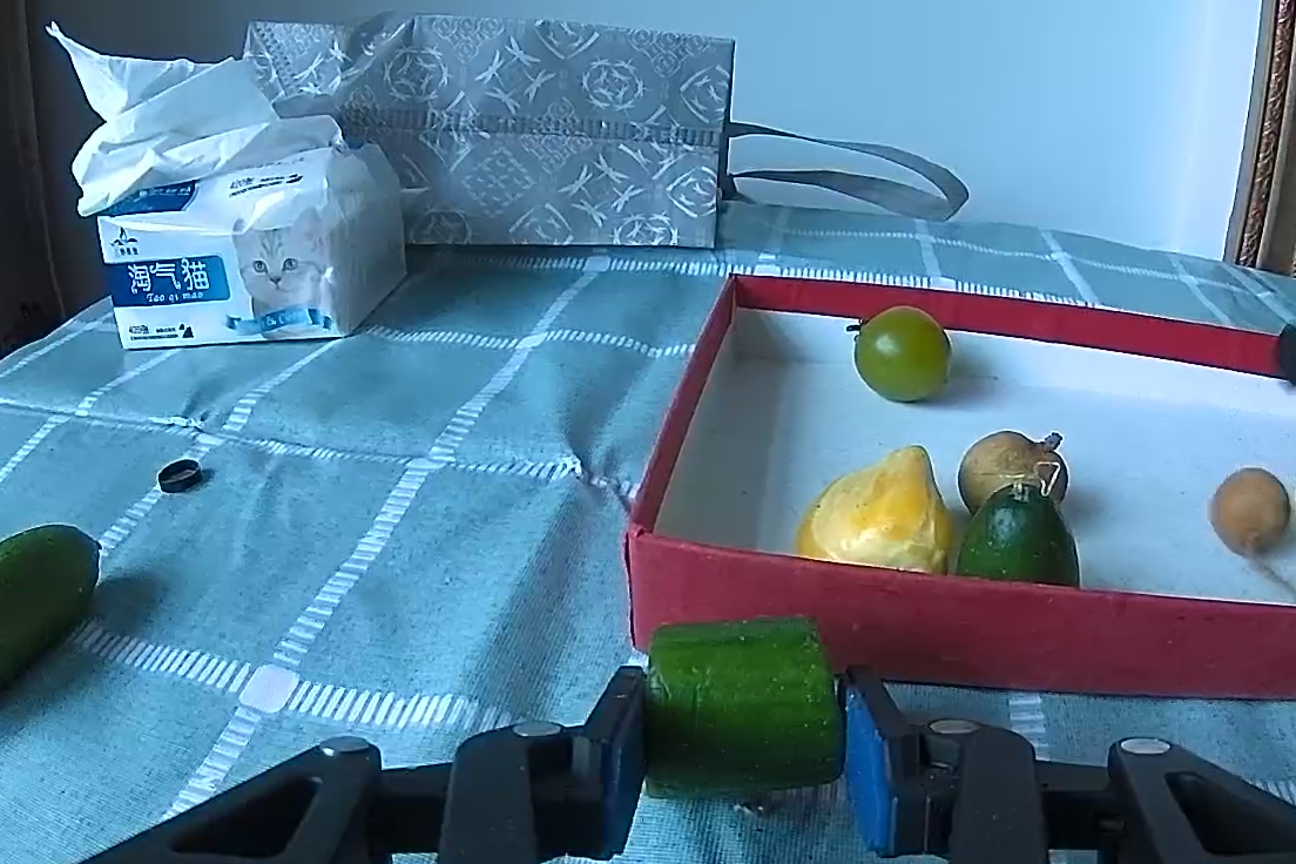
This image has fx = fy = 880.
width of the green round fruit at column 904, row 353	3.6 cm
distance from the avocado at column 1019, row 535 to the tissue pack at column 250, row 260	32.8 cm
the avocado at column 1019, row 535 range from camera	19.3 cm
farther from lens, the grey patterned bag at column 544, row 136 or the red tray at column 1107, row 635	the grey patterned bag
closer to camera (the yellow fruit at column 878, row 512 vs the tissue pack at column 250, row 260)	the yellow fruit
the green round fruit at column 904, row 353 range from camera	31.0 cm
